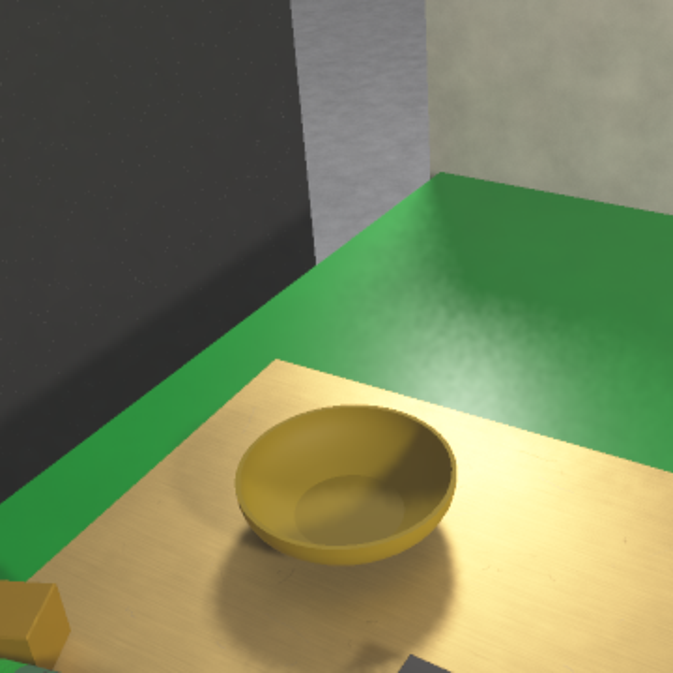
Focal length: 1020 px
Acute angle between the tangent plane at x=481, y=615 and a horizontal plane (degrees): 0
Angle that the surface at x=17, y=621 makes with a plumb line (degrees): 90
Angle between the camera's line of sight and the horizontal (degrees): 32
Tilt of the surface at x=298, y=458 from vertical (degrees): 53
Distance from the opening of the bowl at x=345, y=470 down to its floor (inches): 1.2
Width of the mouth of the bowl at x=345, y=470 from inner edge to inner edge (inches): 4.8
